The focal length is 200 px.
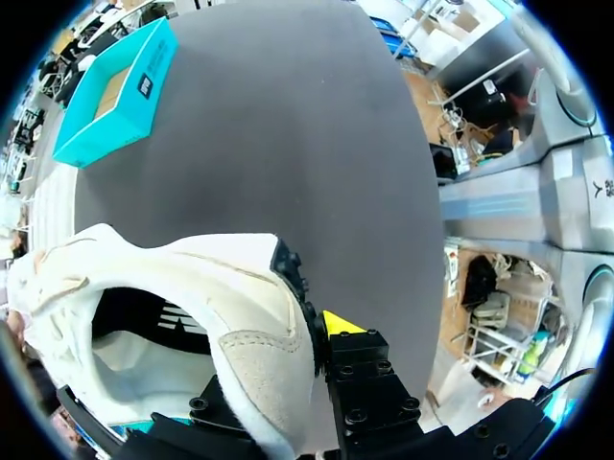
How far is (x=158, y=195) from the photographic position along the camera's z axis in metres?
0.323

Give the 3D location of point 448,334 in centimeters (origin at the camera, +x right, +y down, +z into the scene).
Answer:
(124.6, 87.3, 128.2)

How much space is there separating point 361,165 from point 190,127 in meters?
0.360

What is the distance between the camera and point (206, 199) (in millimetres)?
337

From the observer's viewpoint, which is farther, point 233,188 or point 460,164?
point 460,164

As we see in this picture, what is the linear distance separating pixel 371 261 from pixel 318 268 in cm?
10.7

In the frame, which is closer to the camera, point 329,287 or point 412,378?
point 329,287

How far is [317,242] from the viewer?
14.30 inches

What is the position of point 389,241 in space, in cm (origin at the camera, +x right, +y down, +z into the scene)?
(16.9, 1.2, 38.1)

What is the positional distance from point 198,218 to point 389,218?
1.201 feet

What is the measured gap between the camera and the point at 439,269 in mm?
400

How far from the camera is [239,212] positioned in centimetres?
34.5

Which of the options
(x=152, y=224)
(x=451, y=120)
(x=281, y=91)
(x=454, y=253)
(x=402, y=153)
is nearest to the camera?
(x=152, y=224)

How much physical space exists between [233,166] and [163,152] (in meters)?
0.170

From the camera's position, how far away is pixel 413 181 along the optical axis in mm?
387

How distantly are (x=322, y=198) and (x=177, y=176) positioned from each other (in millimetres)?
288

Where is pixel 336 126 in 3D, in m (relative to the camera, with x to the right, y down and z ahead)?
(0.062, -0.218, 0.365)

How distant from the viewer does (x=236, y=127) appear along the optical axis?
341 mm

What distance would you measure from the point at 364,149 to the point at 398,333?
0.410 metres

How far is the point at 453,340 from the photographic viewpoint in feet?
4.258

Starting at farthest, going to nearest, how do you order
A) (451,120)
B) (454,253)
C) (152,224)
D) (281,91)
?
(451,120) > (454,253) > (281,91) > (152,224)

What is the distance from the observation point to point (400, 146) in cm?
38.3

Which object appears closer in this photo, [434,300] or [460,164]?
[434,300]
